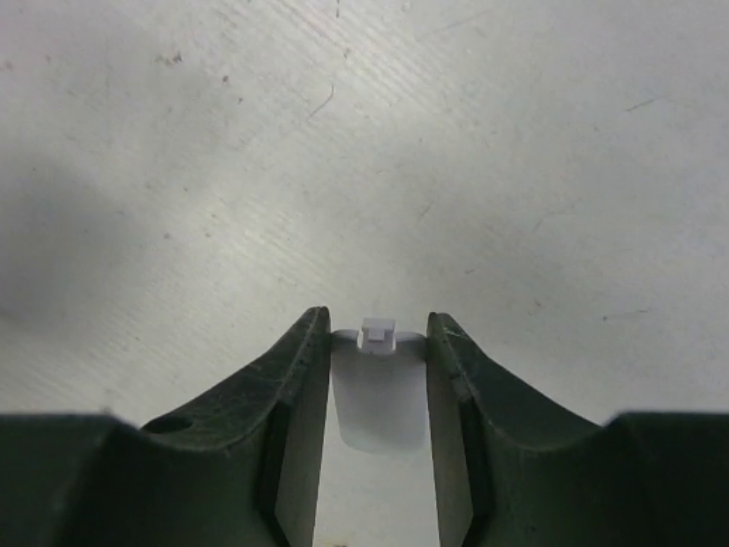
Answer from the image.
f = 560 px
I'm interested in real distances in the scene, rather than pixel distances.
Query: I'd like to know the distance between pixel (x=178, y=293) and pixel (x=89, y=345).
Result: approx 5.5 cm
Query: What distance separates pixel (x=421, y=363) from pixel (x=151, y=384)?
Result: My estimate is 19.3 cm.
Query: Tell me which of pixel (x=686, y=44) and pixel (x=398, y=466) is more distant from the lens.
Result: Pixel (x=398, y=466) sits farther back.
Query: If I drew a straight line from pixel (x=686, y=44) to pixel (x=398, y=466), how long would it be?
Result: Around 24.3 cm, point to point.
